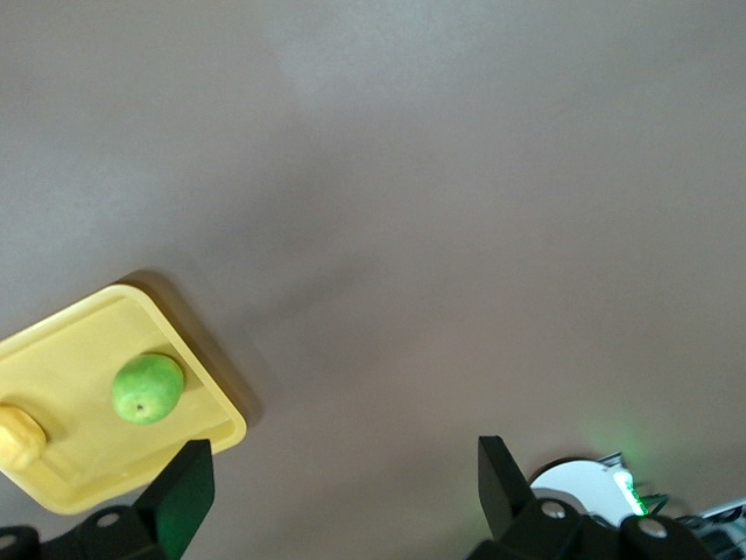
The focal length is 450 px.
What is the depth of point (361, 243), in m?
0.53
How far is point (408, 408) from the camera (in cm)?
63.7
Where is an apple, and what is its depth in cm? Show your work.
Position in the image: (148, 385)
Edge pixels: (148, 354), (148, 424)
Size in pixels = 424 - 354 = 70 px
Physical size ≈ 8.3 cm
Distance = focal length * physical size / size in pixels = 450 * 8.3 / 70 = 53.4 cm
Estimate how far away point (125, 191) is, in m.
0.49
